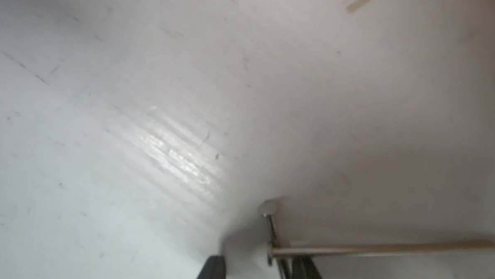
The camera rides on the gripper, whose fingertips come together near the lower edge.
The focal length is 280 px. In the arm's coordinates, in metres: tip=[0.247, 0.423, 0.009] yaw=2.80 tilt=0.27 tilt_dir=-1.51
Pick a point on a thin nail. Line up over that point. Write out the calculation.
Thin nail: pixel (270, 208)
Spot straight below the gripper: (258, 270)
Error right in the picture ≈ 0.004 m
Error up in the picture ≈ 0.024 m
Picture right, in the arm's axes = (cos(yaw), sin(yaw)) = (cos(2.80), sin(2.80)) = (-0.942, 0.335)
Picture up, in the arm's axes = (-sin(yaw), cos(yaw)) = (-0.335, -0.942)
Move = error right × picture right + error up × picture up = 0.004 × (-0.942, 0.335) + 0.024 × (-0.335, -0.942) = (-0.012, -0.021) m
New position = tip + move = (0.247, 0.423) + (-0.012, -0.021) = (0.235, 0.402) m
Distance to move = √((-0.012)² + (-0.021)²) = 0.024 m
Lined up already (within 0.02 m)? 0.024 ≥ 0.02, so no
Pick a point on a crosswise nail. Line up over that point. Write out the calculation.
Crosswise nail: pixel (388, 248)
Spot straight below the gripper: (258, 270)
Error right in the picture ≈ 0.040 m
Error up in the picture ≈ 0.013 m
Picture right, in the arm's axes = (cos(yaw), sin(yaw)) = (cos(2.80), sin(2.80)) = (-0.942, 0.335)
Picture up, in the arm's axes = (-sin(yaw), cos(yaw)) = (-0.335, -0.942)
Move = error right × picture right + error up × picture up = 0.040 × (-0.942, 0.335) + 0.013 × (-0.335, -0.942) = (-0.042, 0.001) m
New position = tip + move = (0.247, 0.423) + (-0.042, 0.001) = (0.205, 0.424) m
Distance to move = √((-0.042)² + 0.001²) = 0.042 m
Lined up already (within 0.02 m)? 0.042 ≥ 0.02, so no
